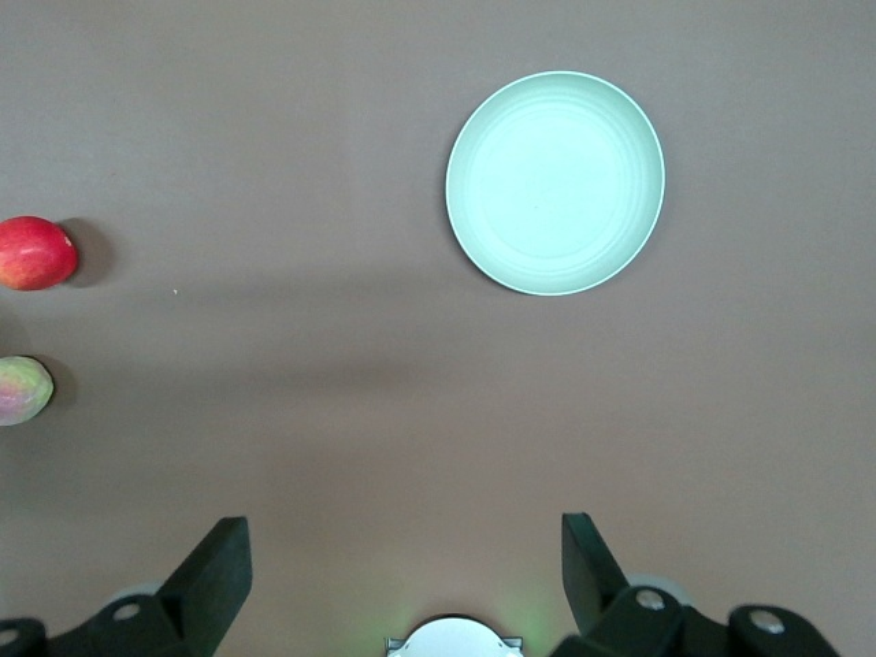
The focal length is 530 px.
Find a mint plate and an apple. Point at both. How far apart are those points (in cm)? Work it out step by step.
Mint plate: at (556, 184), depth ≈ 55.4 cm
Apple: at (32, 253), depth ≈ 53.1 cm
Difference across the image ≈ 54.0 cm
Depth difference = 55.4 - 53.1 = 2.3 cm
Total distance = √(difference across the image² + depth difference²) = √(54.0² + 2.3²) = 54.0 cm
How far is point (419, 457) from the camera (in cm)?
64.1
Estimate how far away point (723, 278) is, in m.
0.576
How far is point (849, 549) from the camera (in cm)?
65.3
